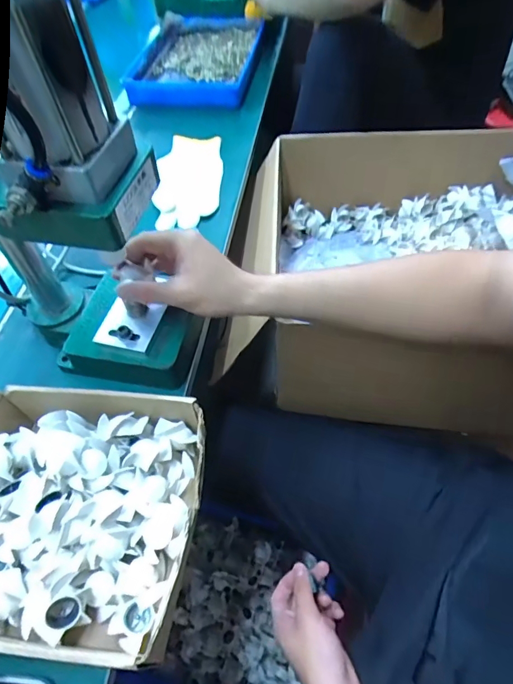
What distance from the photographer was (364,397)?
1.817 feet

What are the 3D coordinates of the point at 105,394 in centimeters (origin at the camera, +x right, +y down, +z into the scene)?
(-13.7, 4.8, 39.0)

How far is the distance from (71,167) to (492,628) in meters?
0.460

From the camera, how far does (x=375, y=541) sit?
19.76 inches

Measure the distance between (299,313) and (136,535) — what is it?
25.1 cm

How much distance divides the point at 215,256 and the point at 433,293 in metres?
0.217

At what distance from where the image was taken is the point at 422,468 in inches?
19.64

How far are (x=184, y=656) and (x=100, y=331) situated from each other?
0.713 meters

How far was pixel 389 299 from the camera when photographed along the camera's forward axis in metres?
0.425

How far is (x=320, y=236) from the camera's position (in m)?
0.836

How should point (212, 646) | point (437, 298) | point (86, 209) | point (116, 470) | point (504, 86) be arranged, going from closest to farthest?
point (86, 209), point (116, 470), point (437, 298), point (212, 646), point (504, 86)

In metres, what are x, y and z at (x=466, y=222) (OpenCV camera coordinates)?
(0.375, -0.213, 0.757)

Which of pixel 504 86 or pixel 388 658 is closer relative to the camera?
pixel 388 658

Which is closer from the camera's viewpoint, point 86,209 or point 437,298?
point 86,209

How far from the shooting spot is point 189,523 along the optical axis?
1.107 feet

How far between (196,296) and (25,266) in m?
0.189

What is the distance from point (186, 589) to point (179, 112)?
0.984 metres

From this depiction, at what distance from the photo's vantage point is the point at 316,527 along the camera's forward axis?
537 mm

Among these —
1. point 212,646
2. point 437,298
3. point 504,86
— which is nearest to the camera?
point 437,298

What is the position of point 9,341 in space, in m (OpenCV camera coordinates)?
(-0.312, -0.001, 0.539)

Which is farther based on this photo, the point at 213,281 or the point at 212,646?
the point at 212,646

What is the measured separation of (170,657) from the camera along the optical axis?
0.818m

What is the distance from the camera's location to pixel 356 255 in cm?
77.8
